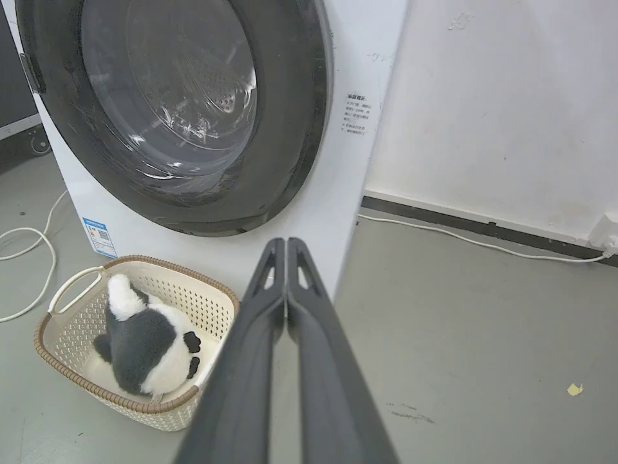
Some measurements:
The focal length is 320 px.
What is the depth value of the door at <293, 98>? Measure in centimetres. about 37 cm
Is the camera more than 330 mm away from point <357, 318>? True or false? true
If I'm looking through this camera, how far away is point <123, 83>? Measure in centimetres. about 49 cm
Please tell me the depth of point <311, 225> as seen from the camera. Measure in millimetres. about 513 mm
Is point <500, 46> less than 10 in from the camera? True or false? false
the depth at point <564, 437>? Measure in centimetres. about 59 cm
